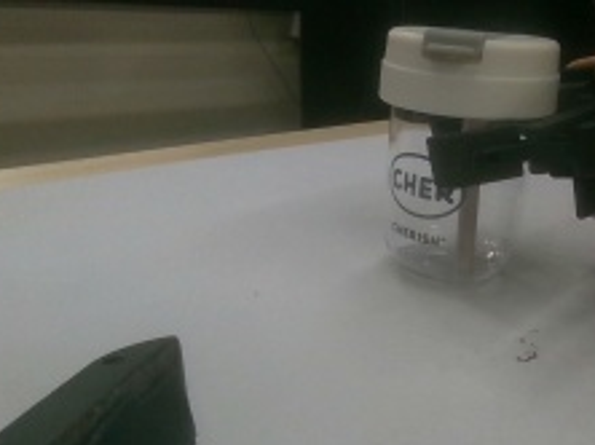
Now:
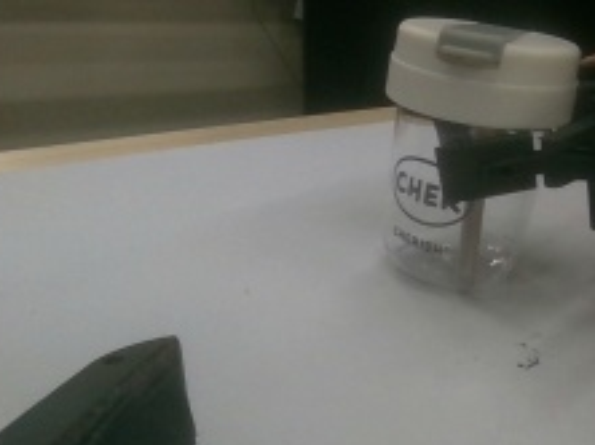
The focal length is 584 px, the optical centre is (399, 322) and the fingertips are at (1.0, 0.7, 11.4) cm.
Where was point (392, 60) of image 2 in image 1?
[383, 64]
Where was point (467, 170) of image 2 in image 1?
[457, 158]
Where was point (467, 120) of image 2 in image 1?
[454, 113]
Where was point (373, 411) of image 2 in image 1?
[379, 400]
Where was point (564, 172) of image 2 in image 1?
[547, 159]
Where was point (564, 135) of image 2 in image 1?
[546, 124]
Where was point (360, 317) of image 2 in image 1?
[363, 312]
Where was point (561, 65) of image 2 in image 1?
[541, 58]
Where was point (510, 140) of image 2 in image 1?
[496, 129]
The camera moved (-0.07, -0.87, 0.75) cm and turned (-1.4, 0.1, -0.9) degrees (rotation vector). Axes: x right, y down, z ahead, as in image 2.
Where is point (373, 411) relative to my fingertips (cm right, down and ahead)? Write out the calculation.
Match in image 1: (379, 400)
Lens distortion: small
With the camera's turn undone = (379, 400) rotated by (1.4, -0.1, 0.9) degrees = (377, 385)
Shift in y = 385 − 411 = -26 px
Pixels from centre = 385 − 322 = 63 px
Depth = (focal length × move down − pixels from centre × move ahead) / shift = (584 × (-0.87) − 63 × 0.75) / (-26) = (-508.08 − 47.25) / (-26) = -555.33 / (-26) = 21.4 cm
Right of the camera = (x − centre x) × depth / focal length = (373 − 399) × 21.4 / 584 = -1.0 cm
Down from the camera = (y − centre y) × depth / focal length = (411 − 322) × 21.4 / 584 = 3.3 cm
From the fingertips = (right, down, depth) − fingertips = (-1.0, 3.3, 21.4) − (1.0, 0.7, 11.4) = (-2.0, 2.6, 10.0) cm
Between the fingers? no
